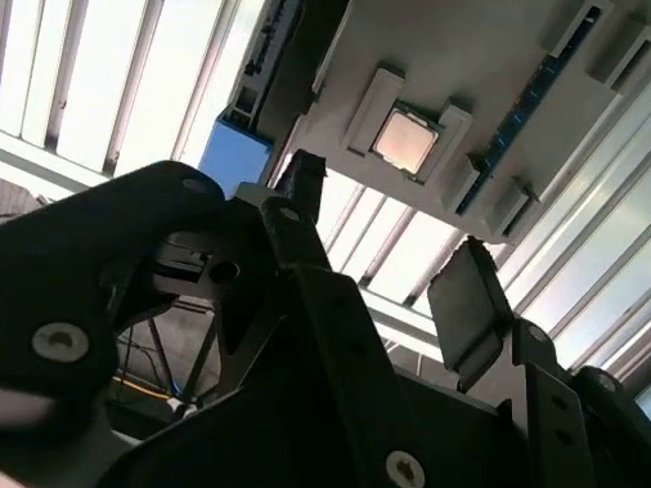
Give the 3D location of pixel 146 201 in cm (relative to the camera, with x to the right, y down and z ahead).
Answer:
(-3.3, -0.8, 9.5)

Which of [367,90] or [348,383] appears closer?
[348,383]

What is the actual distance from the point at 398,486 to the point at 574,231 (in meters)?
0.343

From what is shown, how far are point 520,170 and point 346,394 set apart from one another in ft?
0.965

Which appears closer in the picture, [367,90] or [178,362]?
[367,90]

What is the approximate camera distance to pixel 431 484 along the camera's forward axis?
0.064m

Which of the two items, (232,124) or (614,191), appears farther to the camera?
(614,191)

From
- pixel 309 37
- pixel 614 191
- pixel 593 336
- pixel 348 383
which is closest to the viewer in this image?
pixel 348 383

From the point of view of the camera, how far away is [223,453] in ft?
0.209

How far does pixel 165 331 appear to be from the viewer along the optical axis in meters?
1.550

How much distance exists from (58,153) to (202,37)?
0.134 meters

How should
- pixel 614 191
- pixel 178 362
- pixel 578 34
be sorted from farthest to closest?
pixel 178 362
pixel 614 191
pixel 578 34

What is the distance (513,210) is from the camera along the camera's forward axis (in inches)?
12.55

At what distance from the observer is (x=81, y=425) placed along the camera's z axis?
2.54 inches

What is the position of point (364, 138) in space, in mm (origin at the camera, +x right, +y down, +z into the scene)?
(25, -65, 317)

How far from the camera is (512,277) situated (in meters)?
0.381

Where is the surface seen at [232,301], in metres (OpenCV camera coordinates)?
(-0.019, 0.012, 0.105)

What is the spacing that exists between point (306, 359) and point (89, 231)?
0.132 ft

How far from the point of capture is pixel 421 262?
381mm

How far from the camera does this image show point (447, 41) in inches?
11.46

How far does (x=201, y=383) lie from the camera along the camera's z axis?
5.113 feet

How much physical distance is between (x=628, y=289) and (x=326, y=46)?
333mm
